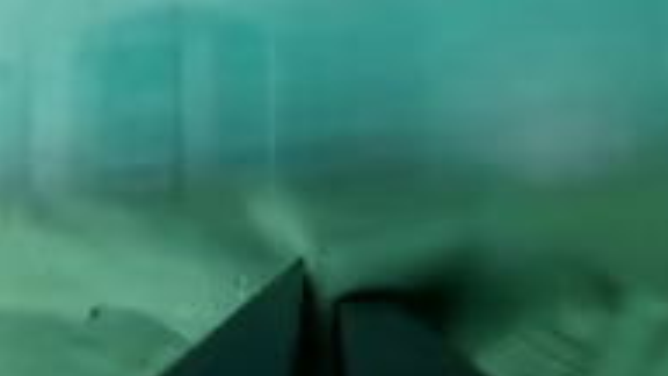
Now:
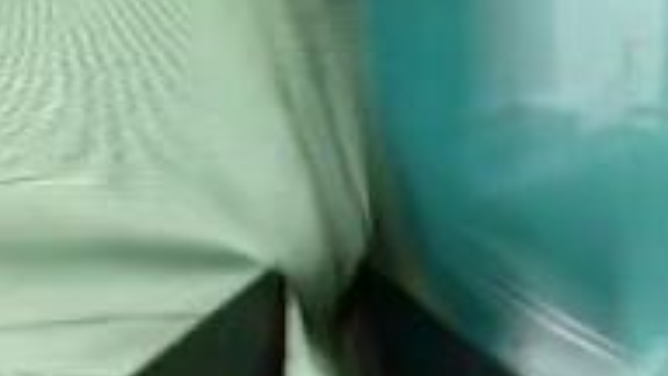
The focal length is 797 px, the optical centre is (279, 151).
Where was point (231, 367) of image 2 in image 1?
on the gripper
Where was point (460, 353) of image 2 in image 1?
on the gripper
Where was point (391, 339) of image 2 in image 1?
on the gripper
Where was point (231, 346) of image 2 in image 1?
on the gripper
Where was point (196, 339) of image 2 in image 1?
on the gripper
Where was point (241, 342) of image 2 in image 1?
on the gripper
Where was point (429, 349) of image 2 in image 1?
on the gripper
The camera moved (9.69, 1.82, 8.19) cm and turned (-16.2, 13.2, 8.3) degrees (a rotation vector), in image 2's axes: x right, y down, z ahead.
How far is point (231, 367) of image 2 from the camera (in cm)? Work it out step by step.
In image 1: it moves with the camera, so can't triangulate
Depth ≈ 11.5 cm
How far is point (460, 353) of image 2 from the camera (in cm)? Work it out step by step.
In image 1: it moves with the camera, so can't triangulate
Depth ≈ 11.9 cm
